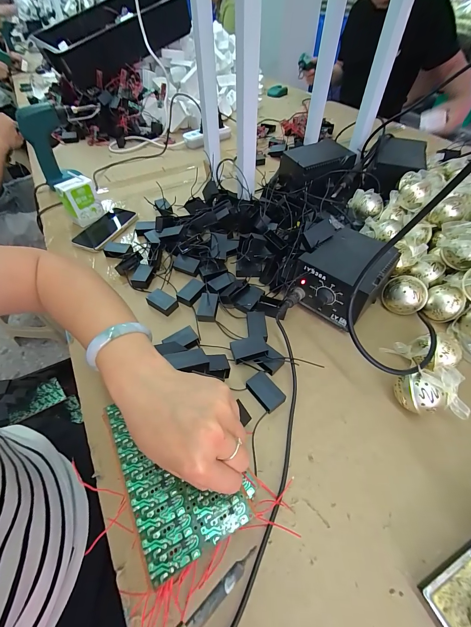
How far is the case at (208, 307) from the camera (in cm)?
44.3
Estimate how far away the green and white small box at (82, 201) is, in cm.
59.0
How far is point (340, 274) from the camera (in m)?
0.380
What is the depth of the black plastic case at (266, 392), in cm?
35.4
